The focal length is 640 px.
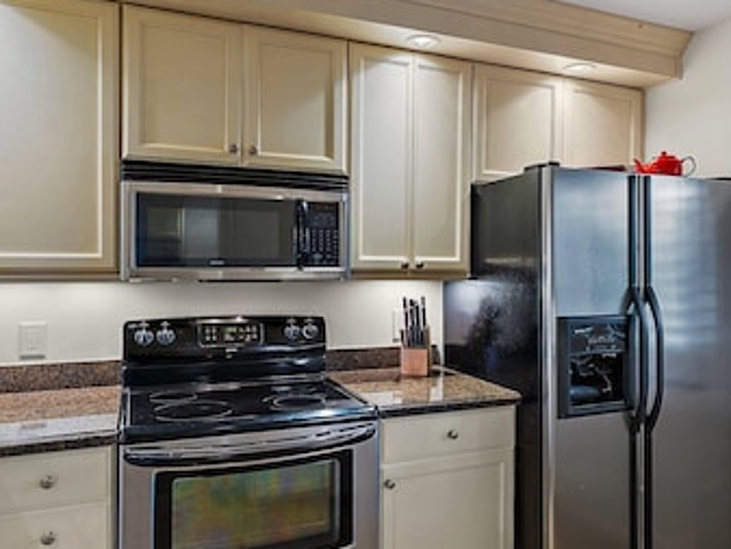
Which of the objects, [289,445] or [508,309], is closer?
[289,445]

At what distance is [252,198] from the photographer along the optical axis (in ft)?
7.72

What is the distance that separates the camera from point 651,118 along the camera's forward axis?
3092 mm

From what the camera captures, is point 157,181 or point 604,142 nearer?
point 157,181

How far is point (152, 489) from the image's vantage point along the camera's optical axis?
1899mm

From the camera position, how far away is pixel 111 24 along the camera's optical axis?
219 centimetres

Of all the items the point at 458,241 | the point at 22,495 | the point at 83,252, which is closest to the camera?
the point at 22,495

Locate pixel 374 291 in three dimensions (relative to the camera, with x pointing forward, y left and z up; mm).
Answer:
(2875, -44, -77)

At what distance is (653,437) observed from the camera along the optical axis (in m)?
2.45

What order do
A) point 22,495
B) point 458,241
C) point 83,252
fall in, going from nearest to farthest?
point 22,495
point 83,252
point 458,241

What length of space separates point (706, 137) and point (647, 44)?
0.50 metres

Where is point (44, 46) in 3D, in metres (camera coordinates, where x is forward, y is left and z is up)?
(2.12, 1.04, 0.74)

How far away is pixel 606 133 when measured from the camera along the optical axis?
3.03 metres

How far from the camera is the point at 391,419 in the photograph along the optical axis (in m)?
2.24

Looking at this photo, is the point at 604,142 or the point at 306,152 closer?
the point at 306,152

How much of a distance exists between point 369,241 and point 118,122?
101 cm

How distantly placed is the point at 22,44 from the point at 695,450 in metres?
2.86

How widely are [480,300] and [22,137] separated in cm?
179

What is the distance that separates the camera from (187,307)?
8.49 feet

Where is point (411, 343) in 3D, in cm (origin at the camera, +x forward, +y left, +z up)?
(276, -20, -30)

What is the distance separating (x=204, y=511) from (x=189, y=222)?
0.96m

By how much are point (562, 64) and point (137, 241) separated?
1904 mm

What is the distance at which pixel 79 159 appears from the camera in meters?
2.18
